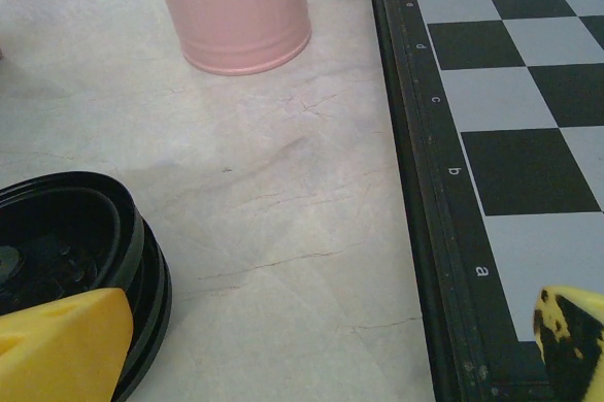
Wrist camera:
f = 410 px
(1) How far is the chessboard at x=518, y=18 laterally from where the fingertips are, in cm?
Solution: right: 10.1 cm
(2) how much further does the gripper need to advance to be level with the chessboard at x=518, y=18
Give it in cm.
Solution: around 15.8 cm
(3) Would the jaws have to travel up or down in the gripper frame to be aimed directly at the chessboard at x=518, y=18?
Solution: up
